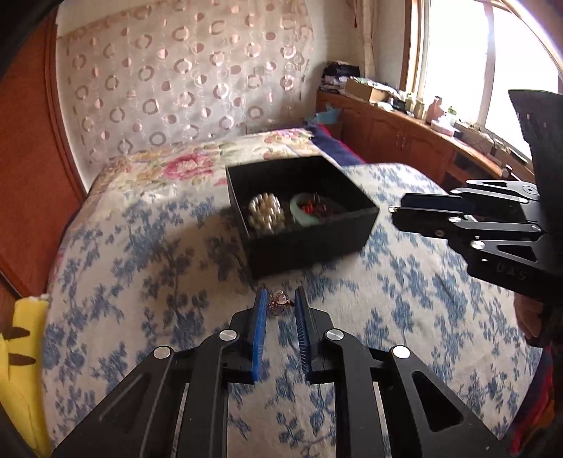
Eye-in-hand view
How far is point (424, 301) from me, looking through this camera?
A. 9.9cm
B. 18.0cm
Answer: B
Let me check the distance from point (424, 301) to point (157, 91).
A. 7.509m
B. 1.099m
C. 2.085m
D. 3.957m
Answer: C
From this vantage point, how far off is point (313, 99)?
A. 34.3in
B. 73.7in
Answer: B
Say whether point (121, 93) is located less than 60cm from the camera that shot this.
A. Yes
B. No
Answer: B
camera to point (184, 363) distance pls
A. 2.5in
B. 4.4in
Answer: A
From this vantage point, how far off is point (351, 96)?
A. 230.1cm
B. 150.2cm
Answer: B
